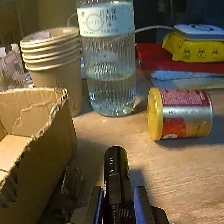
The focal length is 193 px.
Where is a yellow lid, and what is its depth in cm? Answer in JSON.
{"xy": [155, 114], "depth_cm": 18.7}
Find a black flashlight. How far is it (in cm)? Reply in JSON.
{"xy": [116, 173], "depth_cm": 13.1}
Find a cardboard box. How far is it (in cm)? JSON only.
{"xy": [46, 149], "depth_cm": 14.0}
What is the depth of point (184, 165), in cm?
18.8
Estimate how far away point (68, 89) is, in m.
0.225
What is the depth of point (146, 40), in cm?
37.8
